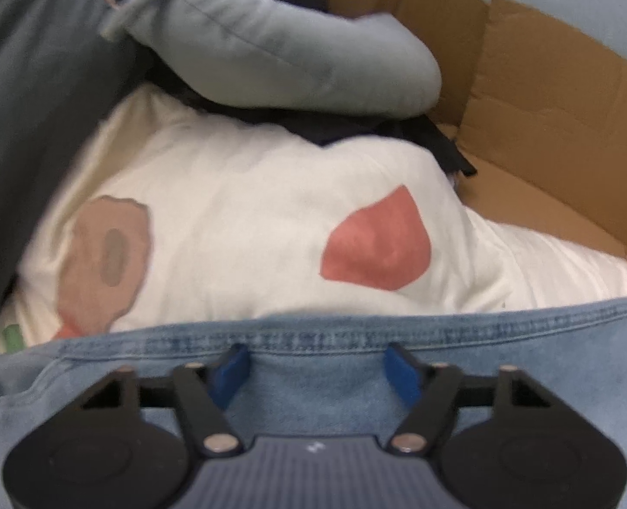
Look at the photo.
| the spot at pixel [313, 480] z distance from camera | 1.8 inches |
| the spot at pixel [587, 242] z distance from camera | 11.6 inches |
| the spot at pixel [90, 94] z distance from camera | 6.1 inches |
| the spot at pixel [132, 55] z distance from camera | 6.6 inches |
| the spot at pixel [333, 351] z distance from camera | 5.4 inches |
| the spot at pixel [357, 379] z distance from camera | 5.4 inches |
